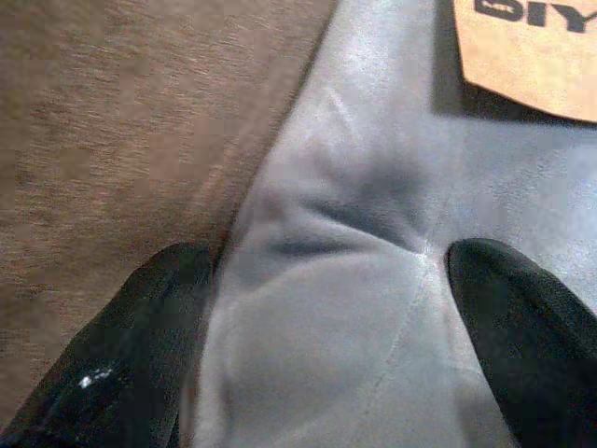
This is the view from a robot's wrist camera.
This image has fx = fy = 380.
Camera-to-pillow at column 373, row 242 range? 10.7 cm.
Looking at this photo, what's the depth of the spot at column 495, row 192? Estimated at 11.3 cm.
Camera-to-spot at column 354, row 71 range? The camera is 11.9 cm from the spot at column 354, row 71.
How far back from the lens is the spot at column 261, row 210? I'd estimate 11.6 cm.
Check whether the distance from the camera to the spot at column 463, row 360 exceeds 8 cm. Yep
depth of the spot at column 430, row 40 Its depth is about 11.9 cm.
From where this photo was taken, how far away is the spot at column 337, row 305? That's 10.0 cm.
What's the straight distance from the spot at column 430, row 40 over to the pillow at column 373, row 242? I get 6.7 cm.
